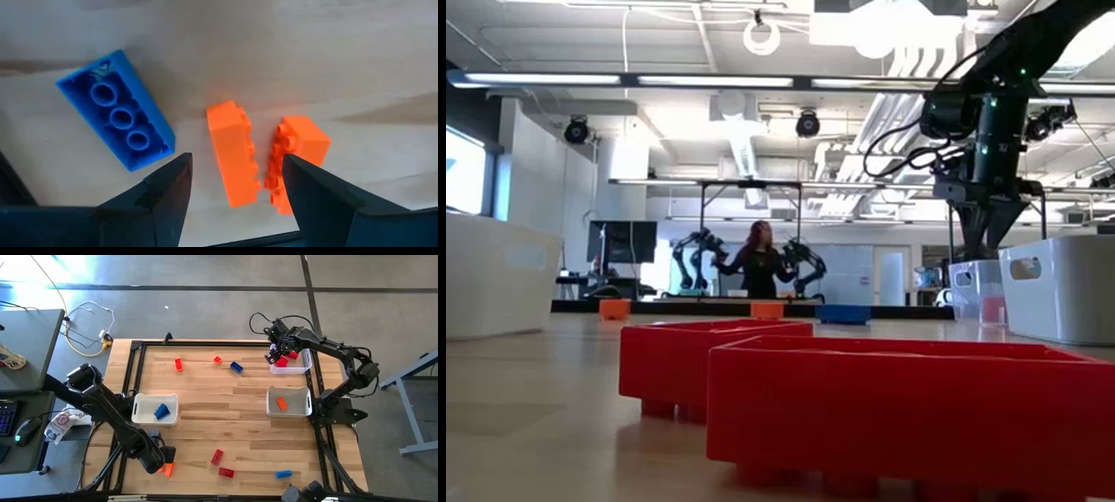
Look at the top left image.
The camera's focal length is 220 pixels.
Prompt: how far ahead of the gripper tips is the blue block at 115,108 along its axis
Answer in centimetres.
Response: Roughly 2.3 cm

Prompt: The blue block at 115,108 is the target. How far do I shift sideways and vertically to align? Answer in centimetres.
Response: 6.9 cm left, then 2.2 cm up

